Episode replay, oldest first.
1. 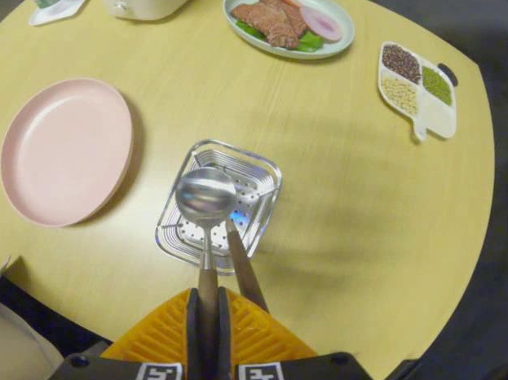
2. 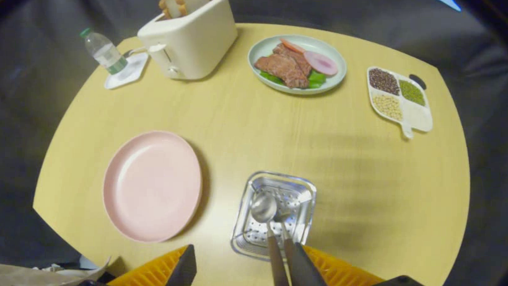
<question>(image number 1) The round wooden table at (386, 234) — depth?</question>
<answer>It's about 32.0 centimetres away.</answer>
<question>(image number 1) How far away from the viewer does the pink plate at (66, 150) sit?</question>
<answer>Estimated at 27.9 centimetres.</answer>
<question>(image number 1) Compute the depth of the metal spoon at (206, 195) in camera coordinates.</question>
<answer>Maybe 18.9 centimetres.</answer>
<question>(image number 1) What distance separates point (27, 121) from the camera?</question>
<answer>About 25.9 centimetres from the camera.</answer>
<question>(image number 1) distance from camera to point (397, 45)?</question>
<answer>About 34.7 centimetres from the camera.</answer>
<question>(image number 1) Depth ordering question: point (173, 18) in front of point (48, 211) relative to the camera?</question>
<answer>nope</answer>
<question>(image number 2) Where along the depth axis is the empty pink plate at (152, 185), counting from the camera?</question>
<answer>32.2 centimetres from the camera.</answer>
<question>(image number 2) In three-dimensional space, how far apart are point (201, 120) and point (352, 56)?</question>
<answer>My estimate is 40.8 centimetres.</answer>
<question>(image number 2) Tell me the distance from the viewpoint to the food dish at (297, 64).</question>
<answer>About 36.4 centimetres.</answer>
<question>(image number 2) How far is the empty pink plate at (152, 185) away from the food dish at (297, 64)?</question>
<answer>It comes to 37.3 centimetres.</answer>
